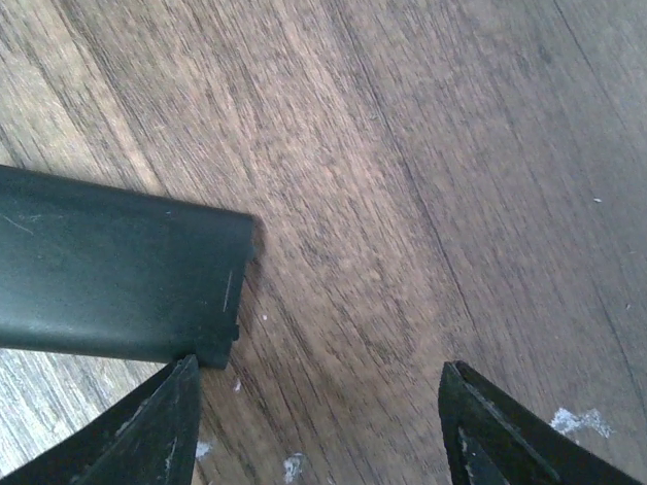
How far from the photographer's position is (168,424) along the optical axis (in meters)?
0.074

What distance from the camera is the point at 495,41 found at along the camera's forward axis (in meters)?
0.126

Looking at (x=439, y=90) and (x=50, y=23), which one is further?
(x=439, y=90)

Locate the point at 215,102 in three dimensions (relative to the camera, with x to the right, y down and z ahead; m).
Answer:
(-0.029, -0.037, 0.106)

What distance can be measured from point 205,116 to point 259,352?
0.063 meters

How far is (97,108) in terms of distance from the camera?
0.099 m

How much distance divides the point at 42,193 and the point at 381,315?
0.293 ft

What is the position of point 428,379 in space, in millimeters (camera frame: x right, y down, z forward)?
(30, 39, 114)

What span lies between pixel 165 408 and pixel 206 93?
7.7 centimetres

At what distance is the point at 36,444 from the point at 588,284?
0.522ft

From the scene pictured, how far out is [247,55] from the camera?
109 millimetres

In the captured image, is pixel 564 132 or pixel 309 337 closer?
pixel 309 337

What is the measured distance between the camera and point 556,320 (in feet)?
0.409

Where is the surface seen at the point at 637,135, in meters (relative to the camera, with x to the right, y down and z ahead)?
(0.107, -0.037, 0.136)

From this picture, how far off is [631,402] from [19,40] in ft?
0.665

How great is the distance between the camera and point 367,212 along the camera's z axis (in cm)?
11.3

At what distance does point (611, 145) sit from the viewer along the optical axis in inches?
5.27

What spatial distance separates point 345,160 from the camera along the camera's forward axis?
0.113 metres

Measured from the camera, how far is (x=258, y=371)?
0.104 m

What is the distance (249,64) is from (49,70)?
0.049 meters

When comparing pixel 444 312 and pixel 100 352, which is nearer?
pixel 100 352
